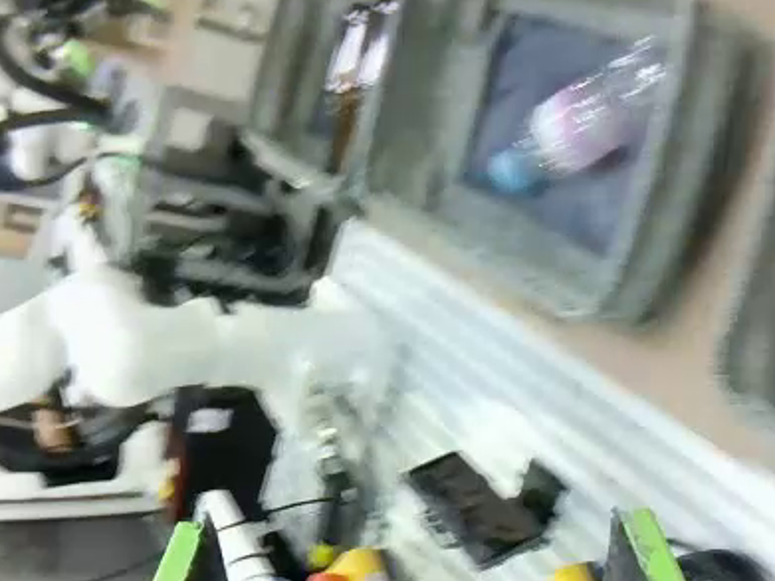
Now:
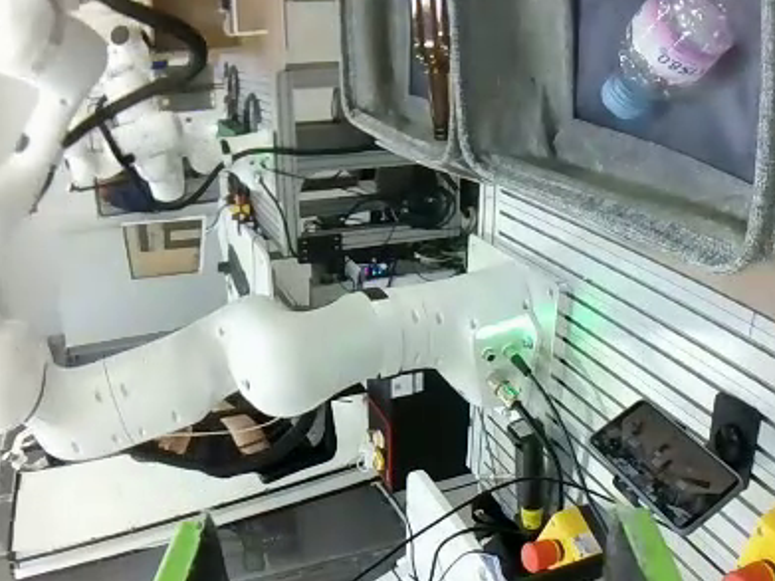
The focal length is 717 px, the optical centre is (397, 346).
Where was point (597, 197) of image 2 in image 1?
[470, 244]
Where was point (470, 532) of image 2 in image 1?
[263, 556]
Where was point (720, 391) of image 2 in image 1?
[534, 454]
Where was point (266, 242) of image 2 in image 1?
[106, 247]
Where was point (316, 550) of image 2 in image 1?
[75, 569]
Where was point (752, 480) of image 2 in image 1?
[551, 539]
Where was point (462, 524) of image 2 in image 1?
[255, 548]
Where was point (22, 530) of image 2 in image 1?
out of view
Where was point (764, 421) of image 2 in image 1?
[573, 487]
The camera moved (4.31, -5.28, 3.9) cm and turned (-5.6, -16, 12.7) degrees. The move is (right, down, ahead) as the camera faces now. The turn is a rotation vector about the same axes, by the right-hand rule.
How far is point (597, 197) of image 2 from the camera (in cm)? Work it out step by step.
In image 1: (470, 244)
Lens distortion: too large to triangulate
Depth by eye ≈ 42.6 cm
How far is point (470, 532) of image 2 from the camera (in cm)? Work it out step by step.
In image 1: (263, 556)
Lens distortion: too large to triangulate
Depth by eye ≈ 101.4 cm
